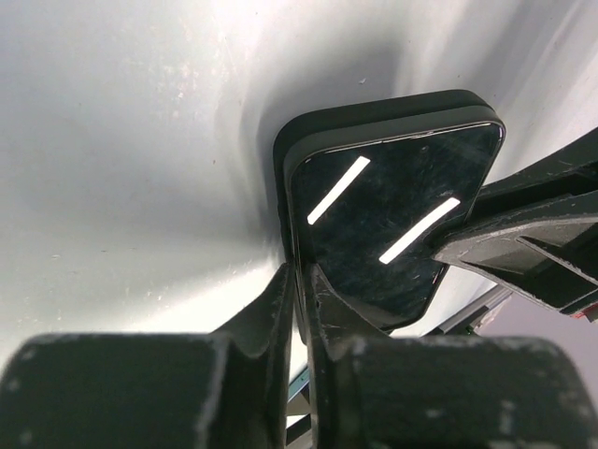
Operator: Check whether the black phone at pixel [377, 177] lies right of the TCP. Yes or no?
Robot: Yes
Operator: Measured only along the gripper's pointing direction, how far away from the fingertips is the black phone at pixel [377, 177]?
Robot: 0.4 inches
